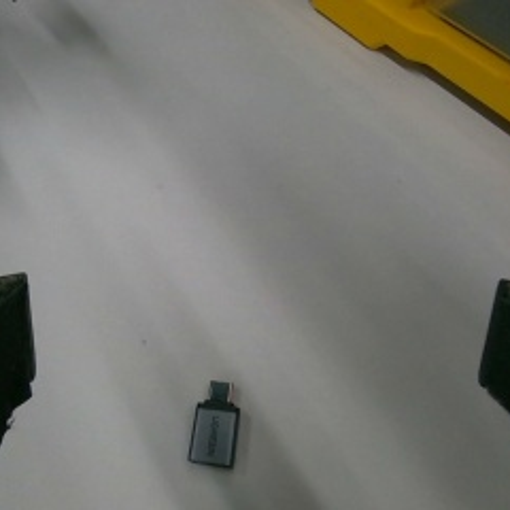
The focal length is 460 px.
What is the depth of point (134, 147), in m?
0.226
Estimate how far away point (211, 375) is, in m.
0.164
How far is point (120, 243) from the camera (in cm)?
19.7
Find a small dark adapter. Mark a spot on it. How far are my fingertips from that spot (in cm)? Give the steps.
Where the fingertips would meet: at (246, 281), depth: about 11.2 cm
Small dark adapter: at (215, 430), depth: about 14.8 cm
Forward = object depth - fingertip depth = 14.8 - 11.2 = 3.6 cm
Right of the fingertips: about -0.7 cm
Down from the fingertips: about 5.0 cm
Total distance = sqrt(forward^2 + right^2 + down^2) = sqrt(3.6^2 + (-0.7)^2 + 5.0^2) = 6.2 cm
